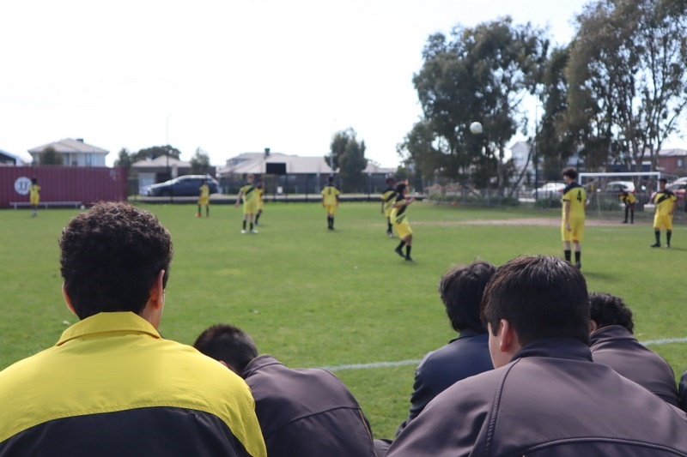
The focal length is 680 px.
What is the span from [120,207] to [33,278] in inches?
458

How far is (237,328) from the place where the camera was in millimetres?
3357

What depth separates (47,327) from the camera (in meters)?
8.45

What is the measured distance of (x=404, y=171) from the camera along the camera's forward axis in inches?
2724

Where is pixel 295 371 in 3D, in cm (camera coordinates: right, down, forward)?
(-20, 59, 279)

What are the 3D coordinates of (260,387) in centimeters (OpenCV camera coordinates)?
(-33, 62, 267)

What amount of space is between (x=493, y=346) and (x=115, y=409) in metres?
1.21

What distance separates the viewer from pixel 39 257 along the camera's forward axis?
1582 centimetres

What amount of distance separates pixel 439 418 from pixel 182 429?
0.69 m

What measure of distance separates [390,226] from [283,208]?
22.1 meters

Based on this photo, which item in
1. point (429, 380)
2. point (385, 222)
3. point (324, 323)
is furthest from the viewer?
point (385, 222)

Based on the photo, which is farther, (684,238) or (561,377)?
(684,238)

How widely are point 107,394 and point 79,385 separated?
86 millimetres

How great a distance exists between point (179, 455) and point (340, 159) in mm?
73556

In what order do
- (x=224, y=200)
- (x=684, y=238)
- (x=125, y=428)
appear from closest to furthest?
(x=125, y=428) < (x=684, y=238) < (x=224, y=200)

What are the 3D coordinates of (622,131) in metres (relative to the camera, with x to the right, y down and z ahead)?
(15.18, -5.29, 37.12)

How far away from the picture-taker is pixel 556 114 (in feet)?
139

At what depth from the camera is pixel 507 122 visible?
150 feet

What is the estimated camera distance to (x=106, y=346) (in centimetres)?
196

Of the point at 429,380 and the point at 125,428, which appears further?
the point at 429,380

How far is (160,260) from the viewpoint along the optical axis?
85.7 inches

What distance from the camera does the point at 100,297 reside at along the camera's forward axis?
208cm

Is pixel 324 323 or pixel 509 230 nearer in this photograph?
pixel 324 323
